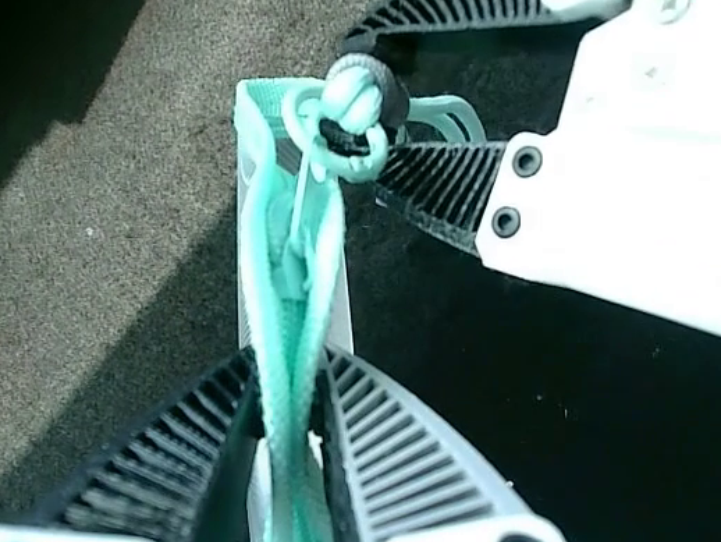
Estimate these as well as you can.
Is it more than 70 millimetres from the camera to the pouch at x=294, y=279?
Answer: Yes
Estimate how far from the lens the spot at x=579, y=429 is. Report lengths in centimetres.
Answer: 26.0 centimetres
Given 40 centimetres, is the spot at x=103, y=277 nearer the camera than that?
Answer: Yes
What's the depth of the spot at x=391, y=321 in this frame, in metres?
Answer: 0.267 metres
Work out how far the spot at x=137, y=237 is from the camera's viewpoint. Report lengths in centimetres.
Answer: 29.0 centimetres
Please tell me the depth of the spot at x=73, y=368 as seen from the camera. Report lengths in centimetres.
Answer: 29.4 centimetres
